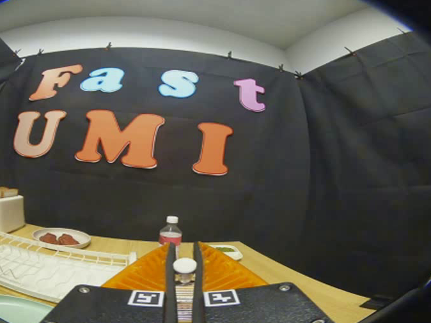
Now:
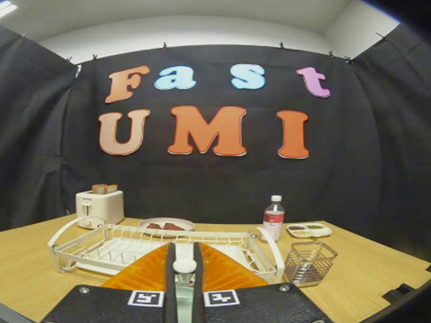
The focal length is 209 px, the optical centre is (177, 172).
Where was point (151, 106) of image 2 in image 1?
[69, 107]
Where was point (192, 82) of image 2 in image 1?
[118, 85]
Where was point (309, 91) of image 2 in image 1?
[242, 104]
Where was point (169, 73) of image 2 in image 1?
[100, 74]
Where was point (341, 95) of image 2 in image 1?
[277, 110]
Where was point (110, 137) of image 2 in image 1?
[24, 137]
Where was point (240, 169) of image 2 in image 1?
[149, 182]
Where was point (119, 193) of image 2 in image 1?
[18, 198]
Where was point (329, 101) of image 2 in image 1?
[261, 116]
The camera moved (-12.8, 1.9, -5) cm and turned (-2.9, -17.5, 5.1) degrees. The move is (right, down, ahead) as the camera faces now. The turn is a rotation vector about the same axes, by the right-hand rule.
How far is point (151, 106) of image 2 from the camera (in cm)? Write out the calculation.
In image 1: (69, 107)
Lens distortion: too large to triangulate
Depth by eye ≈ 96.0 cm
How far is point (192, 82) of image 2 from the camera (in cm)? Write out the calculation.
In image 1: (118, 85)
Lens distortion: too large to triangulate
Depth by eye ≈ 91.8 cm
